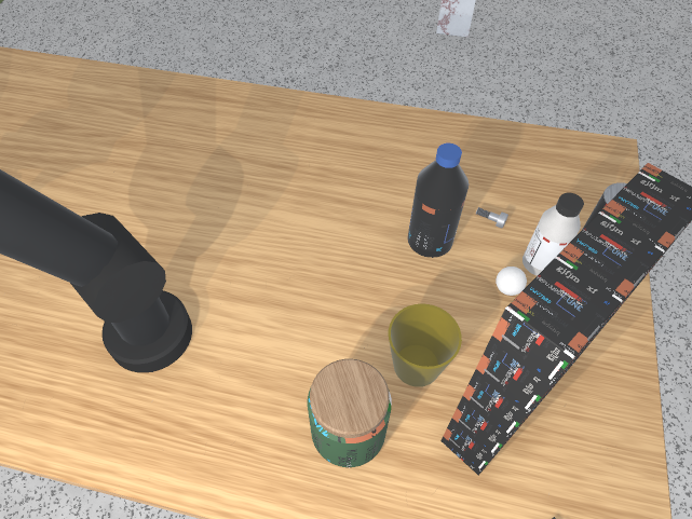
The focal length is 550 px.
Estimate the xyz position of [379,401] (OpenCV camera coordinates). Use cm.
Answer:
(3.4, 14.5, 56.1)

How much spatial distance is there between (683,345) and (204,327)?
1.513m

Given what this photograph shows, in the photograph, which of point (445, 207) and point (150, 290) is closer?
point (150, 290)

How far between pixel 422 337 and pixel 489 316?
108 mm

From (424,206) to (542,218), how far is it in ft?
0.507

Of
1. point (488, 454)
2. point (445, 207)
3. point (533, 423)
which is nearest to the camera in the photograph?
point (488, 454)

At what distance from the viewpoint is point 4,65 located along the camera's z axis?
106.9 cm

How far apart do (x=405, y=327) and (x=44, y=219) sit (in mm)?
415

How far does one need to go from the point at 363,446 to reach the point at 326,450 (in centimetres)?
5.2

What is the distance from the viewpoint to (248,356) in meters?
0.716

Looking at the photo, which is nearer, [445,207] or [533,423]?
[533,423]

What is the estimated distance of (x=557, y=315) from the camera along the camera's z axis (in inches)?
15.61

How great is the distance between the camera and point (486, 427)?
0.541 m

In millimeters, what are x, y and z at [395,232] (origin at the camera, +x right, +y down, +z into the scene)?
(74, -40, 837)

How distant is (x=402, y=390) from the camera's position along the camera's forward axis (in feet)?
2.270

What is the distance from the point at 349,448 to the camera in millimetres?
569

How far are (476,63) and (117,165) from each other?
1.926 metres

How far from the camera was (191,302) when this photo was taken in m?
0.763

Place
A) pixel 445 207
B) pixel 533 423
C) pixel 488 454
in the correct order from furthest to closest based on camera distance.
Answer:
1. pixel 445 207
2. pixel 533 423
3. pixel 488 454

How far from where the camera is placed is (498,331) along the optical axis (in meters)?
0.425

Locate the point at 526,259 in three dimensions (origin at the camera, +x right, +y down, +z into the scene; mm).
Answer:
(256, 0, 793)

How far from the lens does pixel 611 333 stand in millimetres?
741
